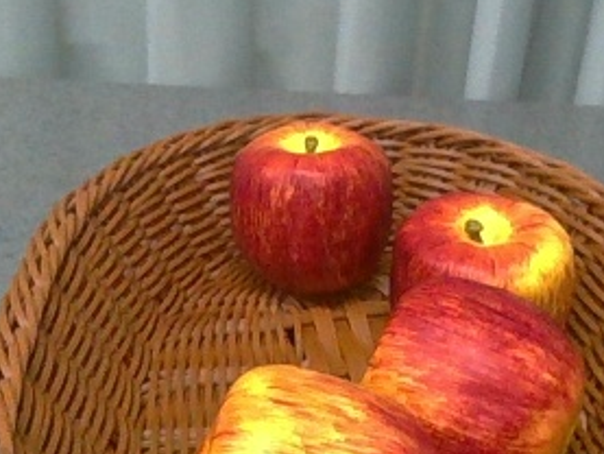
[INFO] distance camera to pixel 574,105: 66.4 centimetres.
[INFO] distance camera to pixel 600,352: 32.9 centimetres.
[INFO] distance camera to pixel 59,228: 32.2 centimetres.
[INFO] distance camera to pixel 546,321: 25.8 centimetres.
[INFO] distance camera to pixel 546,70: 68.1 centimetres.
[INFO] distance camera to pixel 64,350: 28.3 centimetres.
